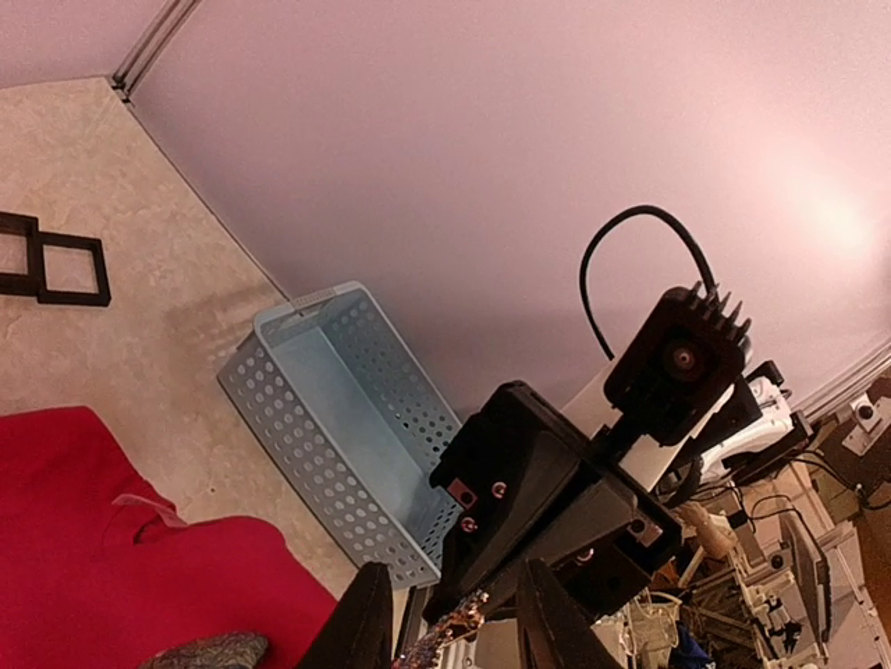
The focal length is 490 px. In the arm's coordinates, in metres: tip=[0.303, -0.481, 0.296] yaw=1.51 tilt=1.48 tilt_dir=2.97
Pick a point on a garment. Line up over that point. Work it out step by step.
Garment: at (106, 586)
Spot straight below the gripper: (101, 668)
Offset right in the picture: about -0.016 m
Offset up in the picture: about 0.051 m
Picture right, in the arm's axes = (cos(yaw), sin(yaw)) = (cos(1.51), sin(1.51)) = (0.061, 0.998)
Picture up, in the arm's axes = (-sin(yaw), cos(yaw)) = (-0.998, 0.061)
Move = offset right * picture right + offset up * picture up = -0.016 * (0.061, 0.998) + 0.051 * (-0.998, 0.061) = (-0.052, -0.013) m
New position = tip + move = (0.303, -0.481) + (-0.052, -0.013) = (0.251, -0.494) m
Length of the move = sqrt((-0.052)^2 + (-0.013)^2) = 0.054 m
Lined up already (within 0.02 m)? 0.054 >= 0.02, so no
